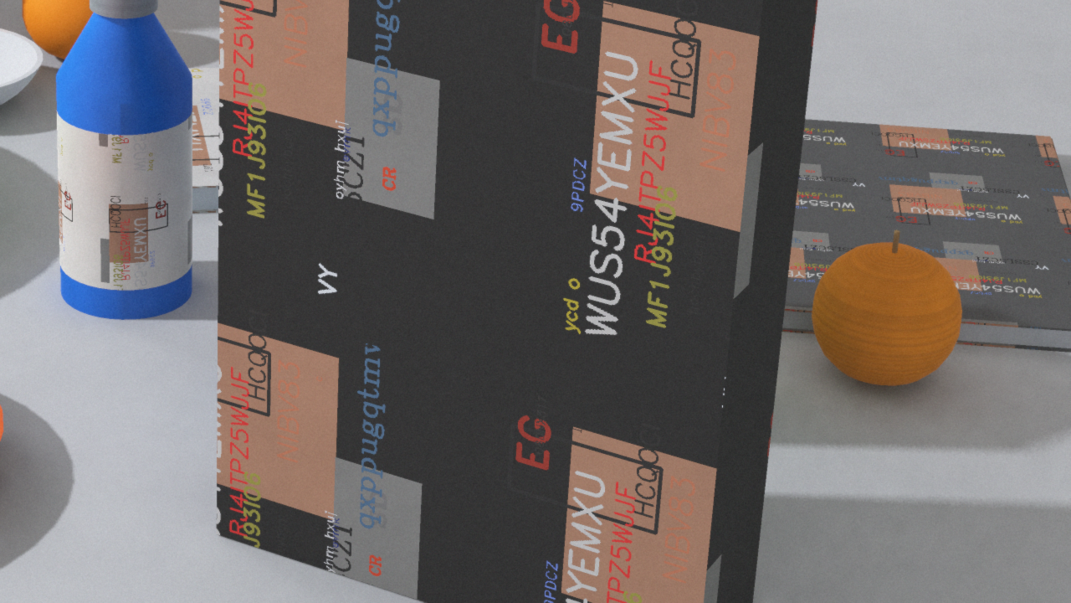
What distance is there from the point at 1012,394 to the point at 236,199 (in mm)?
397

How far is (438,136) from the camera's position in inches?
38.76

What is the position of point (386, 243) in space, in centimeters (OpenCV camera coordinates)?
(-5.4, -2.1, 101.3)

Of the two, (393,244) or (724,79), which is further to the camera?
(393,244)

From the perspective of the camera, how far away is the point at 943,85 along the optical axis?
1.580 m

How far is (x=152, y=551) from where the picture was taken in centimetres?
109.3

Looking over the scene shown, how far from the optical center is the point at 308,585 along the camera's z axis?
1.077 meters

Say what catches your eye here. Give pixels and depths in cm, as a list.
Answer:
- bottle (125, 166): 123.2 cm

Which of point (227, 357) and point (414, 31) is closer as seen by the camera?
point (414, 31)

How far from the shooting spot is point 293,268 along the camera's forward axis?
3.401 feet

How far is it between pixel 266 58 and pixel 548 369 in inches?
5.95

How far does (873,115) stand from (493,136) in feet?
1.952

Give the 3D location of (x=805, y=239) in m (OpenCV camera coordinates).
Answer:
(0.131, -0.030, 1.356)

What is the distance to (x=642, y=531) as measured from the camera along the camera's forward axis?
3.315 feet

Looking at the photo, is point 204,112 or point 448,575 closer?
point 448,575

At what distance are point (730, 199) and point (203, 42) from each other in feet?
2.266

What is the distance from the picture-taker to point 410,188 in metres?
0.999

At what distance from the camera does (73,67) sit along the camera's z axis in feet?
4.030
